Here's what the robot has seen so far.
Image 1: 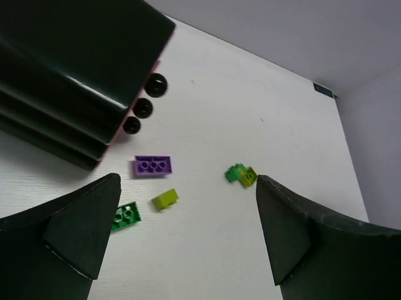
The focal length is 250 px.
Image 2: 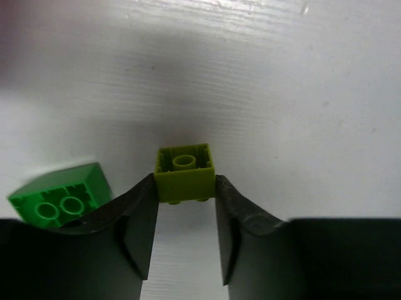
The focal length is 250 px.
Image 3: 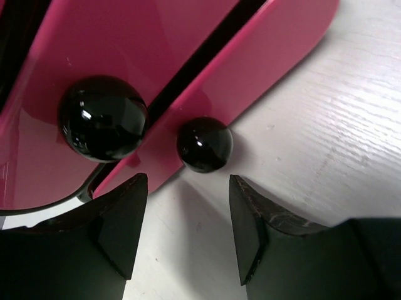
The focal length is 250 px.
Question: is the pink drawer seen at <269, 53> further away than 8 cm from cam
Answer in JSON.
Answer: {"estimate": true}

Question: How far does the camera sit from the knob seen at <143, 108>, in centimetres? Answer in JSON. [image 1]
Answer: {"estimate_cm": 34.7}

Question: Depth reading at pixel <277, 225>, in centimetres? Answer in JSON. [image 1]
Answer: {"estimate_cm": 10.8}

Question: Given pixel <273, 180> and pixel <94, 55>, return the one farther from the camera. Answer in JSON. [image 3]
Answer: {"estimate": "pixel <273, 180>"}

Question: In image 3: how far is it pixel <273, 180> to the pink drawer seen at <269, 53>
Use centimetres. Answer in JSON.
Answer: {"estimate_cm": 7.0}

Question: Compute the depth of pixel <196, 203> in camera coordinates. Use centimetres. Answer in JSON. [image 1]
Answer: {"estimate_cm": 45.6}

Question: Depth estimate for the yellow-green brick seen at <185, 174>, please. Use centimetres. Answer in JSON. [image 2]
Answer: {"estimate_cm": 13.0}

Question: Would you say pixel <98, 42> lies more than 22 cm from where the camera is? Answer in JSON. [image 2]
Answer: {"estimate": false}

